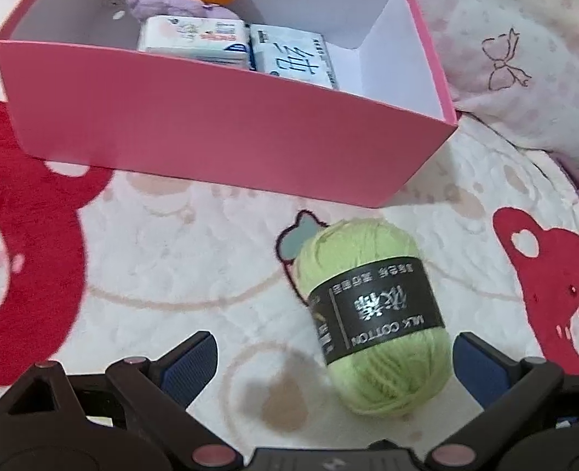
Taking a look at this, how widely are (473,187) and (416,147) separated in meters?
0.152

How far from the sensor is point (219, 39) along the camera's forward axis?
0.278 meters

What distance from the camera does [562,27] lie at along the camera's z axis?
336mm

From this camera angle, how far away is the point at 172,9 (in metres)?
0.279

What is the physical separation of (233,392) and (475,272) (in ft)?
0.721

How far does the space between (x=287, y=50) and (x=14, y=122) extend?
0.785 feet

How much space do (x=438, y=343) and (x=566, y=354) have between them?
0.672 feet

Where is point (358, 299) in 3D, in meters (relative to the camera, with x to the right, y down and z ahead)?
(0.035, 0.033, 0.207)

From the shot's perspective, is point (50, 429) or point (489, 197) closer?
point (50, 429)

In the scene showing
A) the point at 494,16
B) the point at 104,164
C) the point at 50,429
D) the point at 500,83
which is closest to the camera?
the point at 50,429

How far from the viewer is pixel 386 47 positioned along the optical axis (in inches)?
13.45

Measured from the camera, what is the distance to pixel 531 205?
0.384m

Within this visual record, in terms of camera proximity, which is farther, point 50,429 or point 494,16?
point 494,16

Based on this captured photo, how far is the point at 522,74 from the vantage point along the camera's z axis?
0.369 meters

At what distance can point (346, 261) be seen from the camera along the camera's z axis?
0.216 meters

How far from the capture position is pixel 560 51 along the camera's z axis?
35.1 cm

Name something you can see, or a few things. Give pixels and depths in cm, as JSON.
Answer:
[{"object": "pink-patterned quilt", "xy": [546, 13], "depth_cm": 33.3}, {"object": "light green yarn ball", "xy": [374, 320], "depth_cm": 20.1}, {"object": "pink box", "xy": [228, 134], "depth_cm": 23.9}, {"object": "blanket", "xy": [152, 254], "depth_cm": 25.0}]

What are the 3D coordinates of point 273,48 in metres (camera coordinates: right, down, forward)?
(-0.017, -0.166, 0.338)
